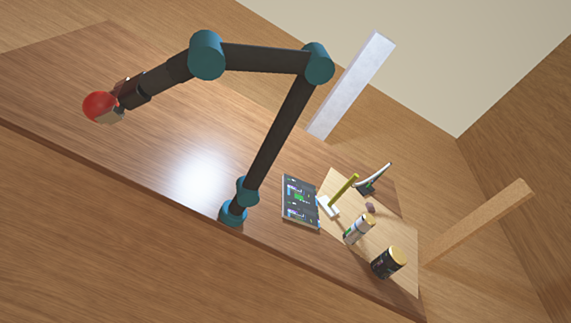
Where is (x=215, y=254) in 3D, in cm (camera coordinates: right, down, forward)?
(-35.4, 47.3, 157.2)

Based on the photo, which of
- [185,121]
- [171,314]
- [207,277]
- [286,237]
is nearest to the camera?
[286,237]

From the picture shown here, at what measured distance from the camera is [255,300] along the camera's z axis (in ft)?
4.93

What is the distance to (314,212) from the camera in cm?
113.8

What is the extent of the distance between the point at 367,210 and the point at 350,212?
0.381 ft

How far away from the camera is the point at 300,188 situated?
1.20 meters

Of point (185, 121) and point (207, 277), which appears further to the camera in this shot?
point (207, 277)

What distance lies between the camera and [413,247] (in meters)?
1.32

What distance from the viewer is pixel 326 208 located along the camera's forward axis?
1.19m

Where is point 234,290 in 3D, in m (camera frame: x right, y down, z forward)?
(-0.244, 0.619, 1.487)

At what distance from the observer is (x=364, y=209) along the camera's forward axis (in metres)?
1.35

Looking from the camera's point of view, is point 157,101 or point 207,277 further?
point 207,277

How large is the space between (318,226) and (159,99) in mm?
762

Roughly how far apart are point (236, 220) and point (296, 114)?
389mm

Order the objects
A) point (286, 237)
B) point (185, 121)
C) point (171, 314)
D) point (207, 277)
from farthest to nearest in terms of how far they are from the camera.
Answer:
point (207, 277)
point (171, 314)
point (185, 121)
point (286, 237)

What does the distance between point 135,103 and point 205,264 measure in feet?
3.65

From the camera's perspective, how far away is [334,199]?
46.50 inches

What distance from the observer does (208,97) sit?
1.36 metres

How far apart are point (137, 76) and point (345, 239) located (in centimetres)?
85.5

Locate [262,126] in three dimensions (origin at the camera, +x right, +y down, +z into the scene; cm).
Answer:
(-10.6, -15.8, 141.2)

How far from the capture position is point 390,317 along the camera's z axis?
1851 mm

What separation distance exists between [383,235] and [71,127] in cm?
116.4

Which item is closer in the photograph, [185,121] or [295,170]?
[185,121]
